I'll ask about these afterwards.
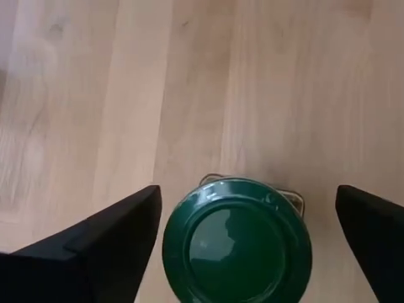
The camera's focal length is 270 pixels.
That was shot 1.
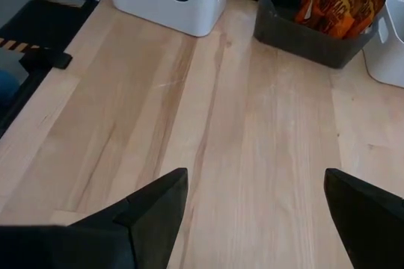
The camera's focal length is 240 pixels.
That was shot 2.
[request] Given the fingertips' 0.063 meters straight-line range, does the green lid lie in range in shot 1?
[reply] Yes.
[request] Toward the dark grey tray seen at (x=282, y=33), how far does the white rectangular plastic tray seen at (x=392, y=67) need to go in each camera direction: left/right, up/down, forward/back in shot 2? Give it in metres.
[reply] Left 0.185 meters / up 0.056 meters / forward 0.004 meters.
